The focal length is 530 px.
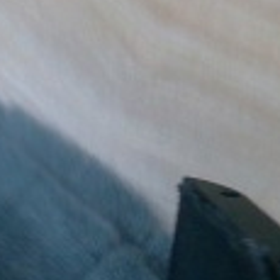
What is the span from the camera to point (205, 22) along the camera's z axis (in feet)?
0.53

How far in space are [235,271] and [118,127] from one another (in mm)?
70

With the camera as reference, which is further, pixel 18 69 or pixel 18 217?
pixel 18 69

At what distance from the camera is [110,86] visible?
14.8cm

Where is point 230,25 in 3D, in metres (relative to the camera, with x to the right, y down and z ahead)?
(0.024, -0.031, 0.161)

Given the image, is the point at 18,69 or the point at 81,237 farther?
the point at 18,69

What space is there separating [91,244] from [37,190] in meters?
0.02

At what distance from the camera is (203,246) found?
8.9cm

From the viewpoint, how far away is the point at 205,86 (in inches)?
5.95

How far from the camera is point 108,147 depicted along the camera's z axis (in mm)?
140

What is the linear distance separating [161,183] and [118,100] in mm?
26

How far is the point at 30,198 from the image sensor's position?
0.350 ft

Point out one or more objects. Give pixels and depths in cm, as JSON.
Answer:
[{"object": "grey glove", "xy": [35, 271], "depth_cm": 9.5}]

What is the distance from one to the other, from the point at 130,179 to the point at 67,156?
0.058 feet

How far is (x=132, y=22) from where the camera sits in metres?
0.16

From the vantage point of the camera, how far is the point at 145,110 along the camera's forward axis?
0.15 meters

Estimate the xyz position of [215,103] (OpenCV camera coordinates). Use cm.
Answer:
(1.9, -0.9, 14.9)
